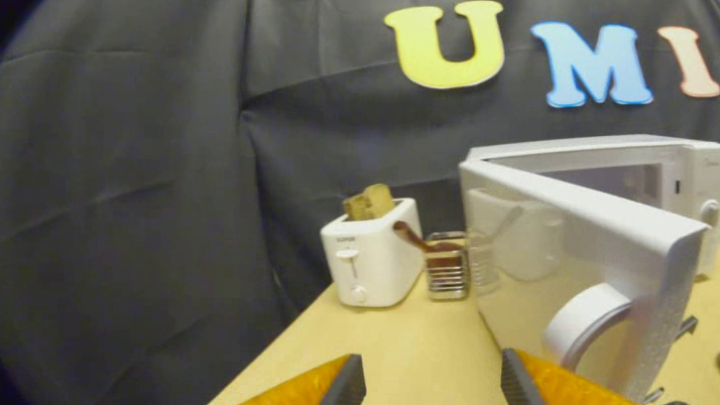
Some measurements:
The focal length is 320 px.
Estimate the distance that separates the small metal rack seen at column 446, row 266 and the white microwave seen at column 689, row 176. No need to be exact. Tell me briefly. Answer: Close to 18 inches.
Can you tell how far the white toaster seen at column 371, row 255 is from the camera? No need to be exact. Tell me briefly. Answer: Roughly 21 inches.
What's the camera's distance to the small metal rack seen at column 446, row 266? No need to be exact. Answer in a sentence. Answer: The small metal rack seen at column 446, row 266 sits about 21 inches away.
